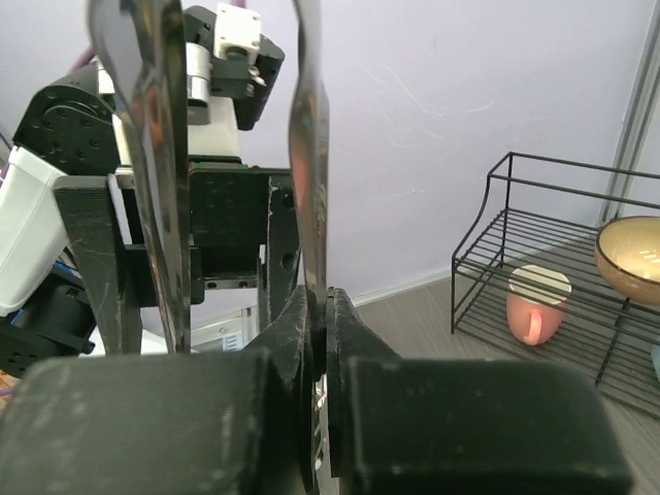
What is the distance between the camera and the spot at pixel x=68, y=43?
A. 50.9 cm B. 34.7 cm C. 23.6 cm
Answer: A
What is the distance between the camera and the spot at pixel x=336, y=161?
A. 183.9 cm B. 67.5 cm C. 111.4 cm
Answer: B
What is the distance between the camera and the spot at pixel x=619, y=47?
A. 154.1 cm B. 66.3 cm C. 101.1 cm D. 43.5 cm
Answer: B
